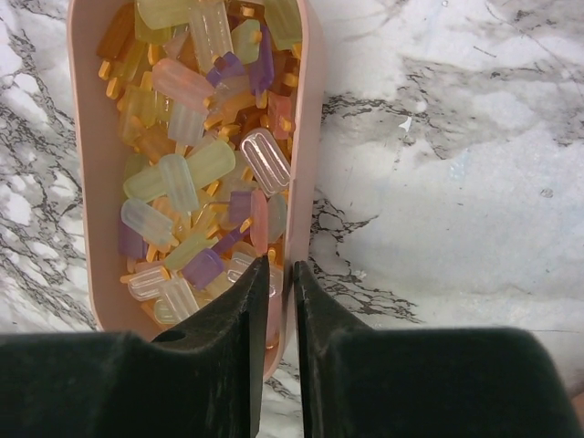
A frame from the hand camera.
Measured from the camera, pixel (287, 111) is 135 mm away.
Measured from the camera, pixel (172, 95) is 154 mm away.
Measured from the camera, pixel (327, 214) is 178 mm away.
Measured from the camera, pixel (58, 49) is 196 mm away.
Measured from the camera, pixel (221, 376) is 71 mm away.
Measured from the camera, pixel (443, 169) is 159 mm away.
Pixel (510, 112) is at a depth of 147 mm.
